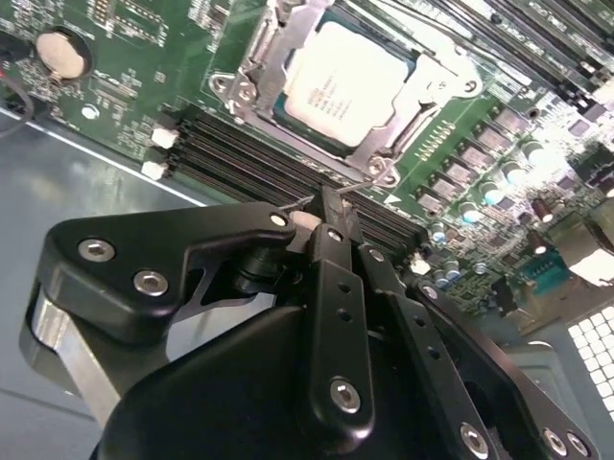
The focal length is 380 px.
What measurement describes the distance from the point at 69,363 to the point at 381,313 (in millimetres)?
71

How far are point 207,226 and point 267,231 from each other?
0.017 metres

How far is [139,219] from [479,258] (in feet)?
0.659

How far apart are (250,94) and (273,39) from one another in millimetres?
26

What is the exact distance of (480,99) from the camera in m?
0.166

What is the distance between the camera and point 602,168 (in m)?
0.169

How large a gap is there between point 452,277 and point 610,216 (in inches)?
3.27

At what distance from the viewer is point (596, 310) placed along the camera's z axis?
0.626ft

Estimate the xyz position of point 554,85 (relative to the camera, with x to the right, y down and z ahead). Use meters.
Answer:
(0.103, -0.059, 0.155)

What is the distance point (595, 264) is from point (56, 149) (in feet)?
0.885

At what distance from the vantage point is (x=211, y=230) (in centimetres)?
9.1

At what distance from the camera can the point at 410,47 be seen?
0.151 metres

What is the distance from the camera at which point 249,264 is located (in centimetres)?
10.6

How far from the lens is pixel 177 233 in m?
0.085

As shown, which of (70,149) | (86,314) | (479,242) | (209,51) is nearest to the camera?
(86,314)

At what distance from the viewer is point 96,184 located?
0.187 metres

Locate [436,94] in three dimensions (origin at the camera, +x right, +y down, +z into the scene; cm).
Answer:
(5.6, -5.7, 16.1)

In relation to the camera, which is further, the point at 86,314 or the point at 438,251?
the point at 438,251

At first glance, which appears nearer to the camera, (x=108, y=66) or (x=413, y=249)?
(x=108, y=66)

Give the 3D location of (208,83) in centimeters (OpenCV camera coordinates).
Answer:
(-4.5, -6.6, 17.4)

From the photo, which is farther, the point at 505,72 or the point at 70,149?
the point at 70,149

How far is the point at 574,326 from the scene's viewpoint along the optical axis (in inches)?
7.76

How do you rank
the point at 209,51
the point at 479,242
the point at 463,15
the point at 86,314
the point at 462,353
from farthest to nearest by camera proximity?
the point at 479,242
the point at 209,51
the point at 463,15
the point at 462,353
the point at 86,314
